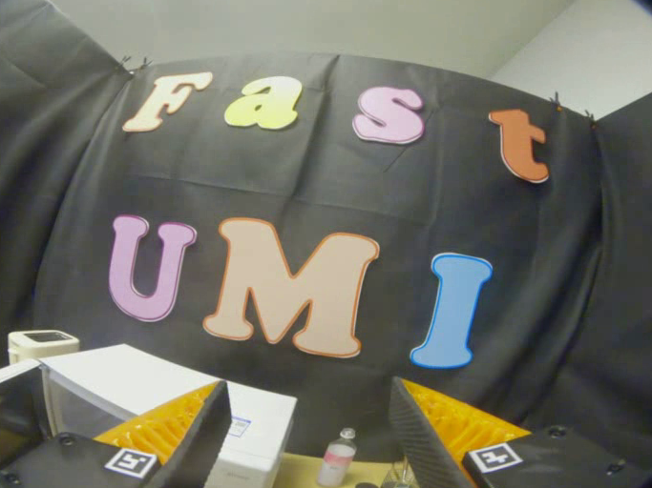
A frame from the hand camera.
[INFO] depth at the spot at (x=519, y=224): 69 centimeters
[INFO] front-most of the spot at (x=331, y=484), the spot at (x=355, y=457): the spot at (x=331, y=484)
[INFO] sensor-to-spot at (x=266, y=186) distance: 73 centimeters
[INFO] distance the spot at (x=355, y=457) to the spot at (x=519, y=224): 80 centimeters
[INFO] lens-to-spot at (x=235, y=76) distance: 84 centimeters
